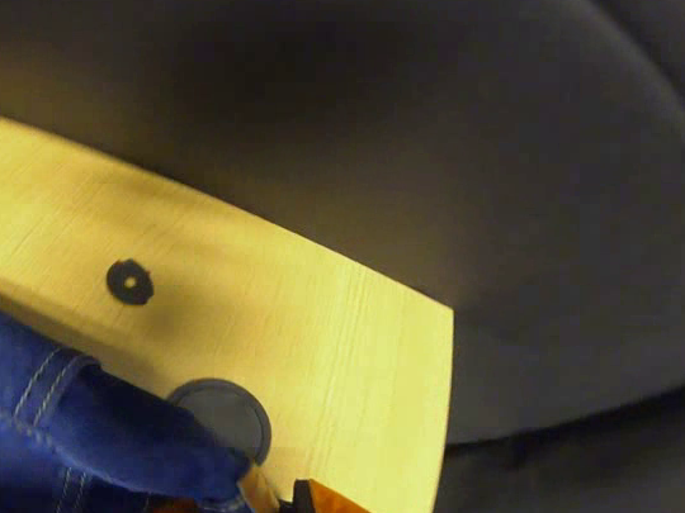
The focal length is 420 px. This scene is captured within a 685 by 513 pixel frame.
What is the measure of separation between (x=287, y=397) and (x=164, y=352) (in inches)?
3.10

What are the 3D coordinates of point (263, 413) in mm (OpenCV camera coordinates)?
(-43, 102, 213)

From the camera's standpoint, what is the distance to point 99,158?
0.820 feet

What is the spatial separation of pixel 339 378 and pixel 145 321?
0.422 feet

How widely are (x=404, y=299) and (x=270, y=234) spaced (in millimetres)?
119

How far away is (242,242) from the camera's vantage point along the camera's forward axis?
273 mm

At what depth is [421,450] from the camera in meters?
0.253

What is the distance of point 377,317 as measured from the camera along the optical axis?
29.6 cm

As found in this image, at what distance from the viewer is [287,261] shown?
0.283 meters

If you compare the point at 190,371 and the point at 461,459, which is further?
the point at 461,459

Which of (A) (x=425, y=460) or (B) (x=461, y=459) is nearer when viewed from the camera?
(A) (x=425, y=460)

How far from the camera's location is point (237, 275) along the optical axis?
0.843 feet

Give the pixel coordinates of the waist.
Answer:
(154,447)

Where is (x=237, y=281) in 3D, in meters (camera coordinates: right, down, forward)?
(-0.067, 0.018, 0.254)

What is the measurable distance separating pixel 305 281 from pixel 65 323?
160mm

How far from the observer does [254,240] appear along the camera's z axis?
0.280m

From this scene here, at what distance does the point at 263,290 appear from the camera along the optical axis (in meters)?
0.260

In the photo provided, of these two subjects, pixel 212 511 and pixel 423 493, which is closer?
pixel 212 511
